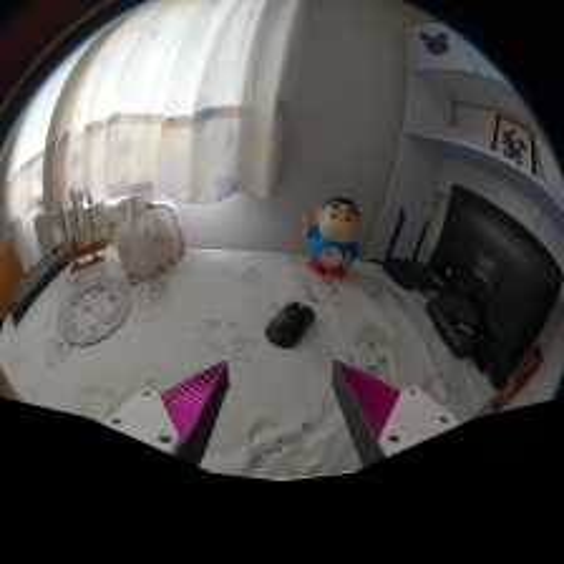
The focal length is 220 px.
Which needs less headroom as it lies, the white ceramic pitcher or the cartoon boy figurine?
It's the white ceramic pitcher.
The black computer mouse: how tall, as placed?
It stands 0.029 m high.
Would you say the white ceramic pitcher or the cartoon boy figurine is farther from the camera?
The cartoon boy figurine sits farther back.
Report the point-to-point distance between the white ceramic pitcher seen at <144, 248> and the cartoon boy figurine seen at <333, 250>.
Best guess: 0.469 m.
